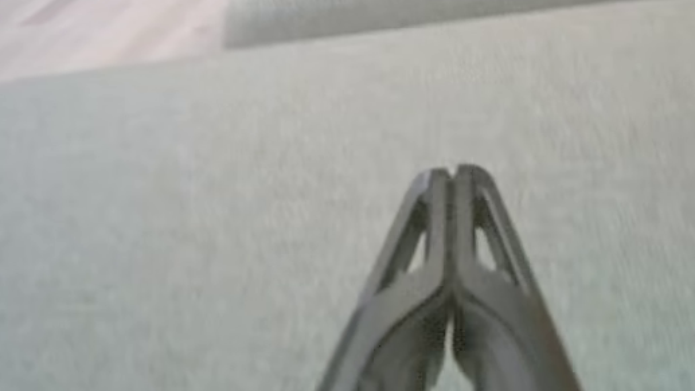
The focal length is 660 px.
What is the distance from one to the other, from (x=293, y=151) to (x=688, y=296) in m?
0.160

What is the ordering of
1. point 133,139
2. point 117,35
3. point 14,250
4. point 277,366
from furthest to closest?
point 117,35
point 133,139
point 14,250
point 277,366

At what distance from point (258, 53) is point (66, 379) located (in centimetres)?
23.2

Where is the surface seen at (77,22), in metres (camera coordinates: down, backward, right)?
(-0.423, -1.674, -0.646)

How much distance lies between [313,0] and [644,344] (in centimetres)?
46.2

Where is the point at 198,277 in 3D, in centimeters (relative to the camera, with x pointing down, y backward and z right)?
(2.6, -22.6, -4.7)

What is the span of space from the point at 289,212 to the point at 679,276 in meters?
0.130

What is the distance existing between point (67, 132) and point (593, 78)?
254 mm

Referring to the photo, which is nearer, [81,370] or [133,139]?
[81,370]

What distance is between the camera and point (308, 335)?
0.195 metres

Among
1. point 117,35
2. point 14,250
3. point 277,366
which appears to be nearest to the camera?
point 277,366

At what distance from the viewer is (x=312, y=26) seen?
1.854 ft

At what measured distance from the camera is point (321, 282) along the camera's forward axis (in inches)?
8.22

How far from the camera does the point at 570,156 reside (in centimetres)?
22.5

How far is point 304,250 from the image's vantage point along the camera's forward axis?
0.223 meters

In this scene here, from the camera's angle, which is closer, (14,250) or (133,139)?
(14,250)

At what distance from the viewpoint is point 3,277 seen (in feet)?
0.839

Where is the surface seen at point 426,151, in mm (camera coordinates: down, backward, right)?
(-17, -249, 30)

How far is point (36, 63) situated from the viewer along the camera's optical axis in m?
1.505

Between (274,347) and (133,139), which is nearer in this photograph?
(274,347)

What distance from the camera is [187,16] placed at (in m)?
1.535

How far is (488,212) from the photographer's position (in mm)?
93
